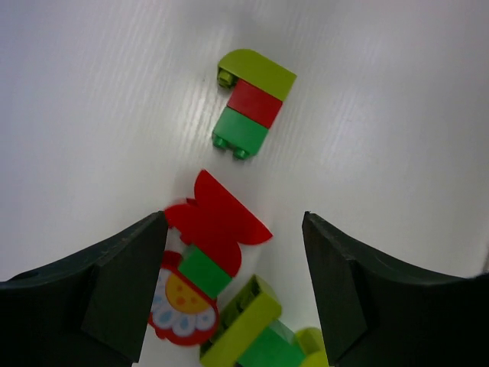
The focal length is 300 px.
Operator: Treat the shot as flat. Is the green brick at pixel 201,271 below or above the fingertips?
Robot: below
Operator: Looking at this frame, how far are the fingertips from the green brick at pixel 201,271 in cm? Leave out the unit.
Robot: 6.1
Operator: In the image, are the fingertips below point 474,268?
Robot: no
